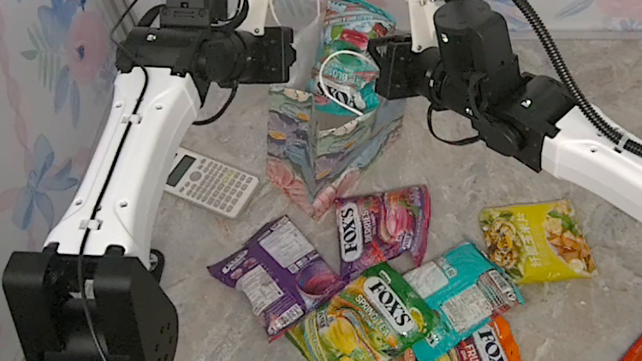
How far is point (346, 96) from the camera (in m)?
0.819
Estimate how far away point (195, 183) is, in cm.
100.7
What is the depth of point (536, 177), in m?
1.036
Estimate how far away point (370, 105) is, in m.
0.809
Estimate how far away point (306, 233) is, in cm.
96.1
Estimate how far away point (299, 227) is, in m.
0.965
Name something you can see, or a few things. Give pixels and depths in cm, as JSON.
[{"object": "yellow chips bag", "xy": [541, 241], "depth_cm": 94.1}, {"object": "magenta Fox's candy bag", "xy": [386, 226], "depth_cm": 92.7}, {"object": "purple snack packet", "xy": [280, 273], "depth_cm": 89.1}, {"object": "white calculator", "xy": [199, 180], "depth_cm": 100.8}]
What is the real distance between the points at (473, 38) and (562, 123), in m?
0.112
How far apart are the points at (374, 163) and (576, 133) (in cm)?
51.5
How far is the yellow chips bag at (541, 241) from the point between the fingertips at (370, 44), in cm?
39.7
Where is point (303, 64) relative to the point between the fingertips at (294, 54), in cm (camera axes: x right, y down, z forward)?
0.7, 1.1, 3.7
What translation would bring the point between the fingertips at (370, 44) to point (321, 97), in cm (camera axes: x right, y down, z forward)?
-6.0, 6.6, -0.8
